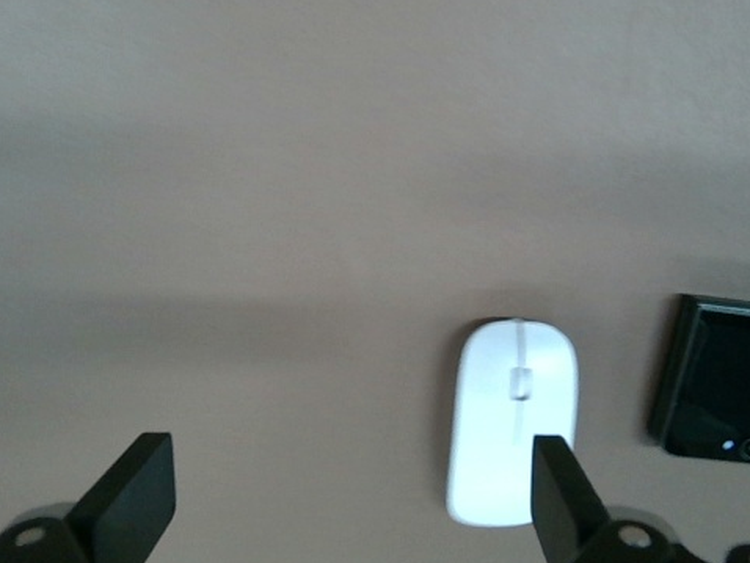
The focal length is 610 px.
What forward advance puts the fingertips level with the white mouse at (516, 385), in centimeters? Round it. Digits only.
Answer: 12
lateral offset of the white mouse at (516, 385) from the gripper fingers, in centimeters? Round it.
Answer: right: 7
